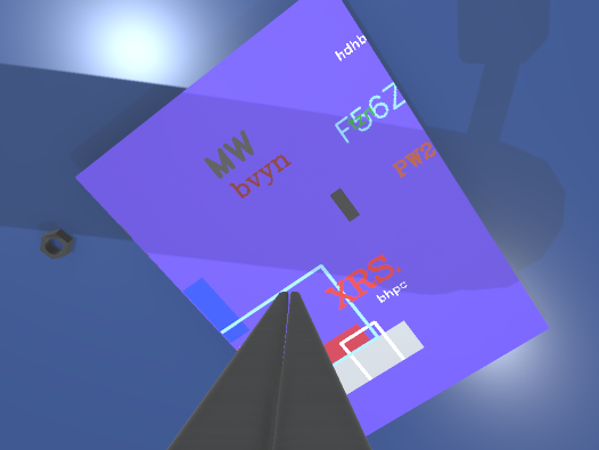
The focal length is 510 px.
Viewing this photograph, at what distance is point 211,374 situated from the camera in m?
0.297

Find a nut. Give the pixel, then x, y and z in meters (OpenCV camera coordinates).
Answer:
(54,251), at (-0.125, 0.013, 0.265)

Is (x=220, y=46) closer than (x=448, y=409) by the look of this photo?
Yes

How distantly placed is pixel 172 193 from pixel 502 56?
169 millimetres

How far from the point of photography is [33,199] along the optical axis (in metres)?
0.260

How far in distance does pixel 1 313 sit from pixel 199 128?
154 mm

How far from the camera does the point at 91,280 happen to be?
0.275 metres

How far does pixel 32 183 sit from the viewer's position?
0.257 m

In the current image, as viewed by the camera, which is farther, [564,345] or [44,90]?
[564,345]

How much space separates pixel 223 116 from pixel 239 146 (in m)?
0.015

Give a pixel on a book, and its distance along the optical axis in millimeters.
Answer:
(319,213), 251 millimeters

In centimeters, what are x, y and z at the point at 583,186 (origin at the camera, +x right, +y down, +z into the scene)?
(14.7, -2.0, 26.0)

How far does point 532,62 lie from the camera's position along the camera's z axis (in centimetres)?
23.9

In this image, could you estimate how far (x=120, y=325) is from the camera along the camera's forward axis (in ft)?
0.934

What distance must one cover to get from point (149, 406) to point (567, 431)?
0.259 metres

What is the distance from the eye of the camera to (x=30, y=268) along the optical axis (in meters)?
0.272

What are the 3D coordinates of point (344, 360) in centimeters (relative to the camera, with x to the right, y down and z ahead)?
(2.5, 7.5, 28.0)

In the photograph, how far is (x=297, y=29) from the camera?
0.222 metres

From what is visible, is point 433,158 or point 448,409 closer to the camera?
point 433,158
